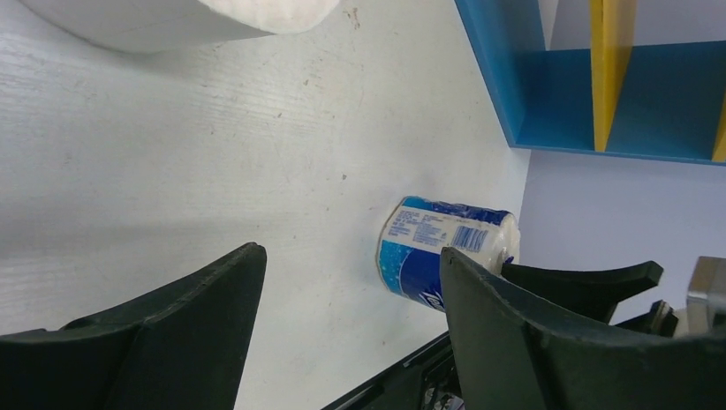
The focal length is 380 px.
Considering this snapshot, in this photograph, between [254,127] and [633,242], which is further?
[633,242]

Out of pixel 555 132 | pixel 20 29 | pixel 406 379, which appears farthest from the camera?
pixel 555 132

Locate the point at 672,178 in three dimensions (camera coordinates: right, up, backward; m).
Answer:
(0.555, 0.047, -0.677)

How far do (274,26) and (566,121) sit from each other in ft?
2.00

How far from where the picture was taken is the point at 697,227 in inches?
25.77

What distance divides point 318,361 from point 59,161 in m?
0.26

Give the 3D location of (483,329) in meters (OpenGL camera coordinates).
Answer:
(0.030, -0.031, -0.096)

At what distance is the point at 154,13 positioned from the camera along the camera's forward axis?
0.12 meters

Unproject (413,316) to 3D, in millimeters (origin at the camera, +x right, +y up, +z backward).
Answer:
(65, -142, -483)

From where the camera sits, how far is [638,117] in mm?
562

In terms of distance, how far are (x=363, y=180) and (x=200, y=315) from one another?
0.27 metres

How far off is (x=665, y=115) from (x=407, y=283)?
474 millimetres

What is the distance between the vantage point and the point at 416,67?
0.39 metres

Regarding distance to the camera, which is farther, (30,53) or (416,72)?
(416,72)

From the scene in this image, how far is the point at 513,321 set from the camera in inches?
3.03

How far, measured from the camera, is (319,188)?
307 millimetres

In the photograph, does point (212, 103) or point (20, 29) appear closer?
point (20, 29)

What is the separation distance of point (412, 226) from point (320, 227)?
102 mm

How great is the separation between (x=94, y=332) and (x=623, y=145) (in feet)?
2.17

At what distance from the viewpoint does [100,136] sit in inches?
7.19

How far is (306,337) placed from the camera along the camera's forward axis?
32.5 centimetres

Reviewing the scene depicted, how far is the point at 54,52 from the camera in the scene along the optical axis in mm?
164

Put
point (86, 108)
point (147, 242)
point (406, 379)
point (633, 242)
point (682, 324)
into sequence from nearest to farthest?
point (86, 108), point (147, 242), point (682, 324), point (406, 379), point (633, 242)
